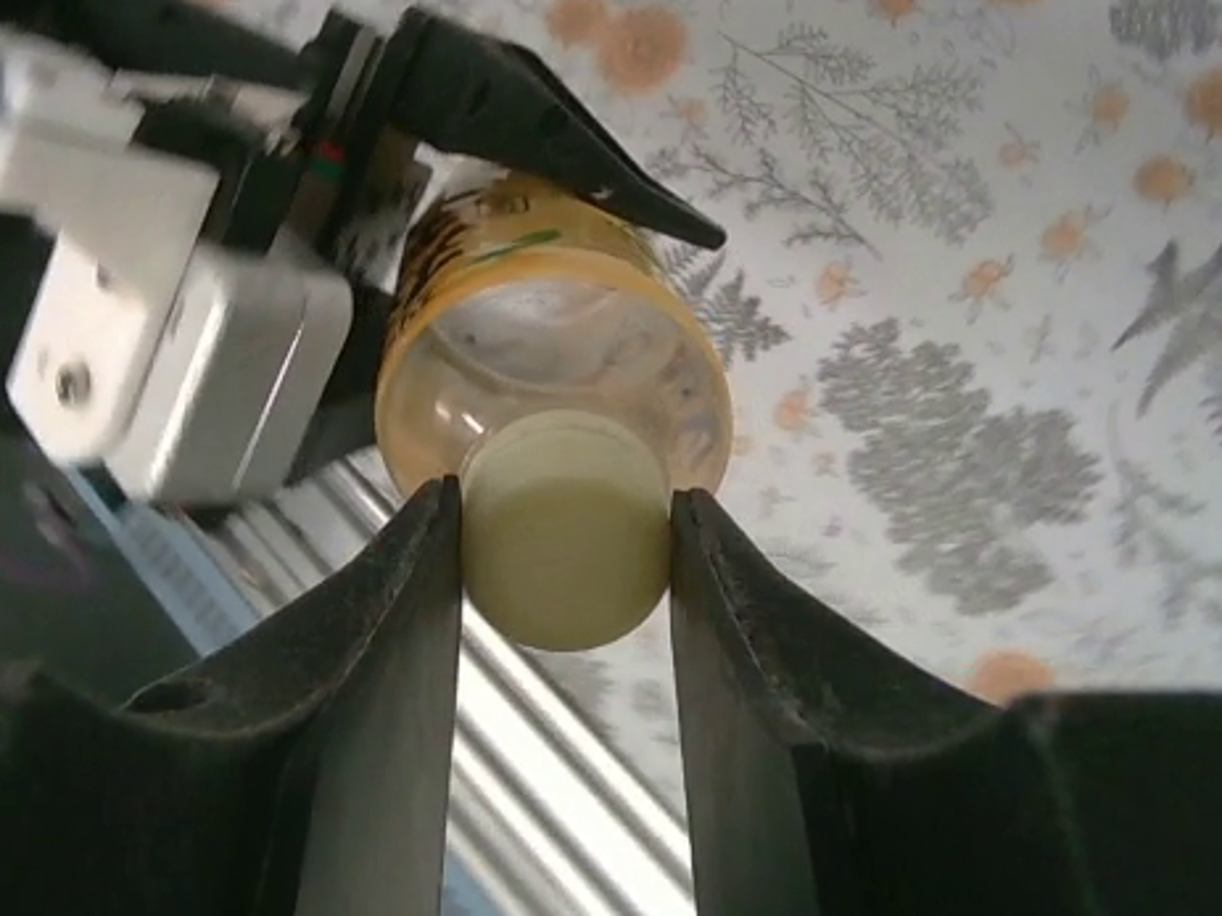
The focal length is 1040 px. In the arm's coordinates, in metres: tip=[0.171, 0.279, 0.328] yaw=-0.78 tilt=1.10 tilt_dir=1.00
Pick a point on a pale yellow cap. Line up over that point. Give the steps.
Pale yellow cap: at (563, 531)
Going straight down, the gripper lands at: (856, 547)
Gap right in the picture ≈ 0.003 m
Gap up in the picture ≈ -0.004 m
Picture right, in the arm's axes = (cos(yaw), sin(yaw)) = (cos(-0.78), sin(-0.78)) = (0.711, -0.703)
Picture up, in the arm's axes = (-sin(yaw), cos(yaw)) = (0.703, 0.711)
Move = gap right · picture right + gap up · picture up = 0.003 · (0.711, -0.703) + (-0.004) · (0.703, 0.711) = (-0.001, -0.005) m
Goal = tip + move = (0.171, 0.279) + (-0.001, -0.005) = (0.170, 0.274) m
Distance to move = √((-0.001)² + (-0.005)²) = 0.005 m
Lined up before the move (within 0.02 m)? 0.005 < 0.02, so yes
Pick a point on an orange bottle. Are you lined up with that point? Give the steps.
Orange bottle: at (523, 333)
Going straight down, the gripper lands at: (856, 547)
Gap right in the picture ≈ -0.017 m
Gap up in the picture ≈ 0.030 m
Picture right, in the arm's axes = (cos(yaw), sin(yaw)) = (cos(-0.78), sin(-0.78)) = (0.711, -0.703)
Picture up, in the arm's axes = (-sin(yaw), cos(yaw)) = (0.703, 0.711)
Move = gap right · picture right + gap up · picture up = -0.017 · (0.711, -0.703) + 0.030 · (0.703, 0.711) = (0.009, 0.033) m
Goal = tip + move = (0.171, 0.279) + (0.009, 0.033) = (0.180, 0.312) m
Distance to move = √(0.009² + 0.033²) = 0.034 m
Lined up (within 0.02 m)? 0.034 ≥ 0.02, so no
